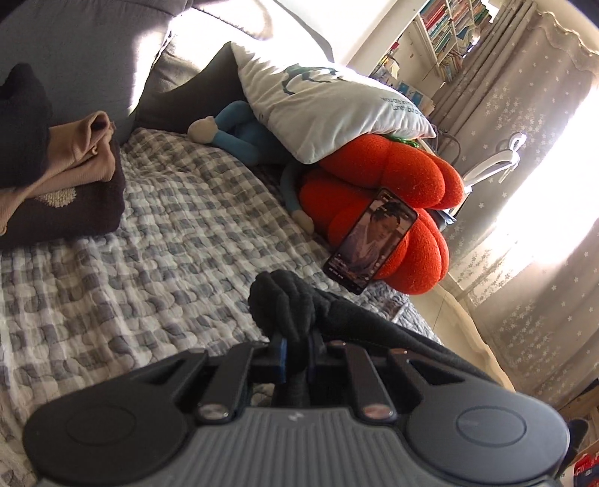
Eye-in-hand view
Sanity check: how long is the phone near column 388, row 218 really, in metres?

In real life, the phone near column 388, row 218 is about 0.16 m long.

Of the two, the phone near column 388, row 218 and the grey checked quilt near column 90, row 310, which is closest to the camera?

Weighing the phone near column 388, row 218 against the grey checked quilt near column 90, row 310 for camera distance, the nearer is the grey checked quilt.

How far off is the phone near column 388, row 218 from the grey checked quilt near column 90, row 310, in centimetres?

The Euclidean distance from the grey checked quilt near column 90, row 310 to the phone near column 388, row 218 measures 40 cm.

